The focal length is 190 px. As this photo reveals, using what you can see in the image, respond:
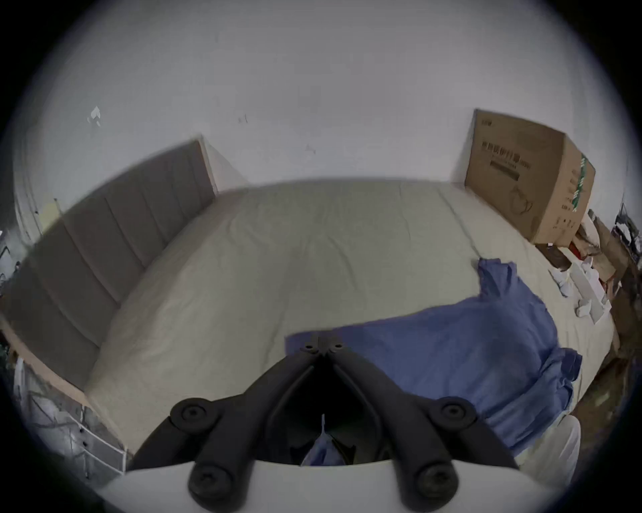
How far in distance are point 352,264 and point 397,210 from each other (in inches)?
12.66

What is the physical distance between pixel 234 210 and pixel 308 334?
0.615 meters

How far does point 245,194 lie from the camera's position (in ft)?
2.749

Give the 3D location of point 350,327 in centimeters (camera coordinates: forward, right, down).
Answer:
(31.0, 5.0, 12.1)

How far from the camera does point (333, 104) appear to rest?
2.292 feet

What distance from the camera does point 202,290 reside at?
1.279 ft

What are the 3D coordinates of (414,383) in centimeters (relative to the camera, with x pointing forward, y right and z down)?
(22.2, 13.8, 18.8)

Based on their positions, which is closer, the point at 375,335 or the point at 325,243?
the point at 375,335

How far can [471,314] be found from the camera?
0.962 ft

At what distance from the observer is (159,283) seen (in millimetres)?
414

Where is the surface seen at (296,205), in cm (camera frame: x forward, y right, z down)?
(68.0, -9.3, -19.1)

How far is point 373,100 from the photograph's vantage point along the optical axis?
67.3 cm

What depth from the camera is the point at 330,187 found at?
80.5 cm

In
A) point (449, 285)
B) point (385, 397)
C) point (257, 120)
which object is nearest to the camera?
point (385, 397)

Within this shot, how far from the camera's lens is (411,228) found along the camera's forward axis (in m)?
0.525

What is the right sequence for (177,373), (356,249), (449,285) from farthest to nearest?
(356,249) → (449,285) → (177,373)

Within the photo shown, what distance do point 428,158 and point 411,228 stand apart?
0.629 m

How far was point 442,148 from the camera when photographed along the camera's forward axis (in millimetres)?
788

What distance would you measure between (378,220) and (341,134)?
0.539m

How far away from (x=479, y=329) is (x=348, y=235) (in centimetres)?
39.4

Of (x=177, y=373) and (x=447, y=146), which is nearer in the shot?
(x=177, y=373)

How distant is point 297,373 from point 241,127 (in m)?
1.066

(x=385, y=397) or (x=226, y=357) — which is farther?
(x=226, y=357)
